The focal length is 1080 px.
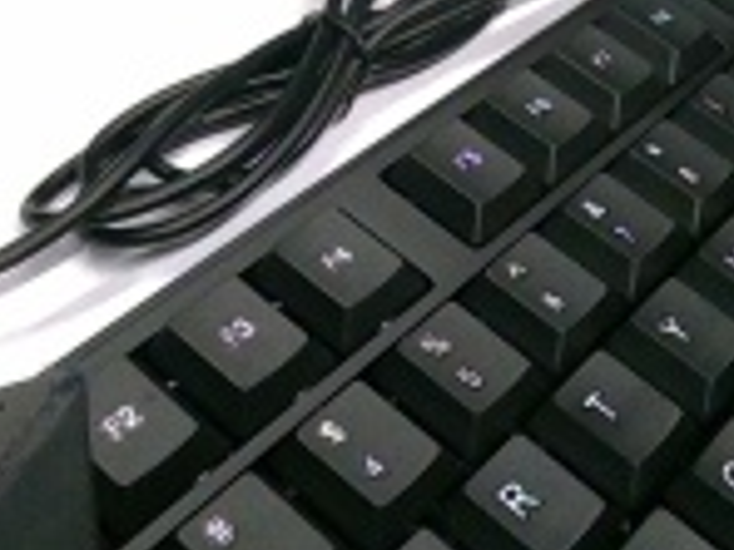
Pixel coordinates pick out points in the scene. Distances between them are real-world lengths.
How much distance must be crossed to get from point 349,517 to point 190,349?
0.029 meters

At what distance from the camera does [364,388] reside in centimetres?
13.5

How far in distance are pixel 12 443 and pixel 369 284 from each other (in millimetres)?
72

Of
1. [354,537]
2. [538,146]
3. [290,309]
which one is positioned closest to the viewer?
[354,537]

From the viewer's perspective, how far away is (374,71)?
20.4 cm

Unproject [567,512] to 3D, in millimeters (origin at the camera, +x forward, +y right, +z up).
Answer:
(129, 24, -29)

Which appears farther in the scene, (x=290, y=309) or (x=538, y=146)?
(x=538, y=146)

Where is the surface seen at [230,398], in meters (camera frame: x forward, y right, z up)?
(0.133, -0.017, -0.015)

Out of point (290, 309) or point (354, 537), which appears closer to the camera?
point (354, 537)

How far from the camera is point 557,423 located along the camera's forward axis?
0.452 ft

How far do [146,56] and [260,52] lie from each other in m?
0.025

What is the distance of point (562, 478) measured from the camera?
13.2 centimetres

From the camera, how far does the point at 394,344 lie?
145mm

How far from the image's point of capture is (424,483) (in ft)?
0.423

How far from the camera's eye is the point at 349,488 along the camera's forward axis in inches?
4.96

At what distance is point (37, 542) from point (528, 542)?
64 millimetres

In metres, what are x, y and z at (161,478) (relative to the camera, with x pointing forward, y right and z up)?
(0.124, -0.024, -0.024)

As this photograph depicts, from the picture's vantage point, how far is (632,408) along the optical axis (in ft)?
0.460

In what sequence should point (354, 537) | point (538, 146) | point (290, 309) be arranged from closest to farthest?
point (354, 537) → point (290, 309) → point (538, 146)

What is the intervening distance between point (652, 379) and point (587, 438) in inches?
0.70

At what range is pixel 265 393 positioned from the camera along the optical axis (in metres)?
0.134

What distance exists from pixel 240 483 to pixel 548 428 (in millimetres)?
41
